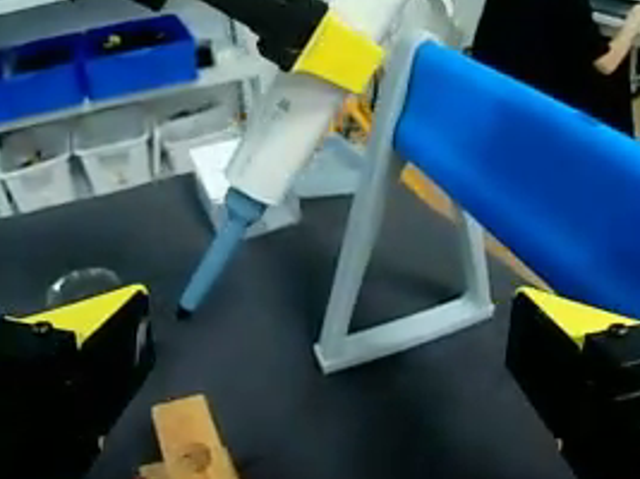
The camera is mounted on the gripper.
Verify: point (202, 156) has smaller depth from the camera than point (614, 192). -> Nope.
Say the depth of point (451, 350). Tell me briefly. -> Somewhere near 16.8 inches.
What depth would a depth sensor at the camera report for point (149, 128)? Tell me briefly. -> Its depth is about 75.8 inches.
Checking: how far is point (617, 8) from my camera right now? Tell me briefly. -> Around 60.5 inches.
